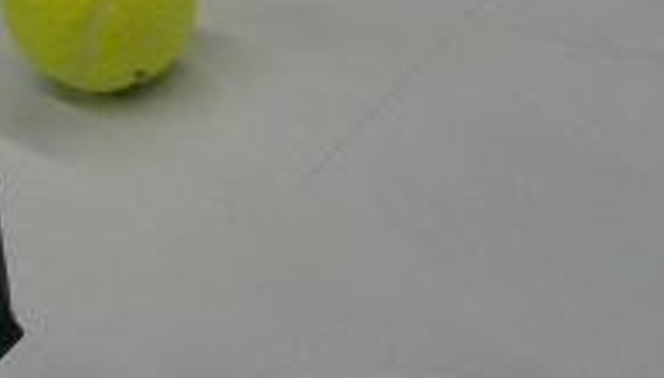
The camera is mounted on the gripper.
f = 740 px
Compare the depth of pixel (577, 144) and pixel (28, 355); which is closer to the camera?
Pixel (28, 355)
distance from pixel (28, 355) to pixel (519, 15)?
235 mm
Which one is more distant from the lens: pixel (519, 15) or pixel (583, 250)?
Pixel (519, 15)
